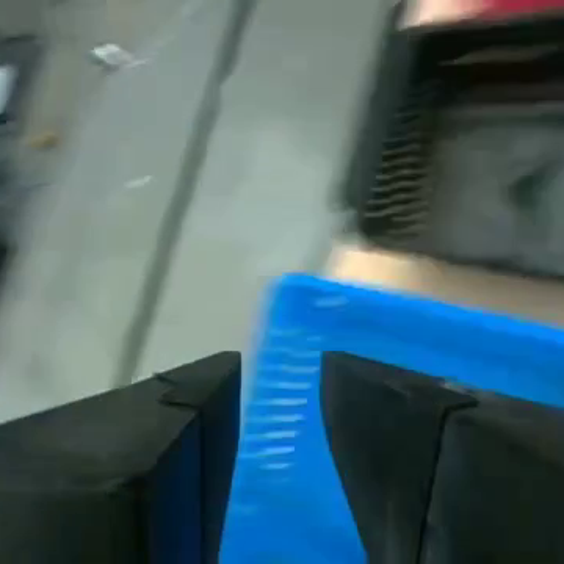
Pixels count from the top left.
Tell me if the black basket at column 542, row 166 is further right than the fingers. Yes
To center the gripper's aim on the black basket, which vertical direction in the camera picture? Up in the wrist-cam view.
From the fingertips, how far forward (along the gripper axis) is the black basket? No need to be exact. That'd be 16 cm.
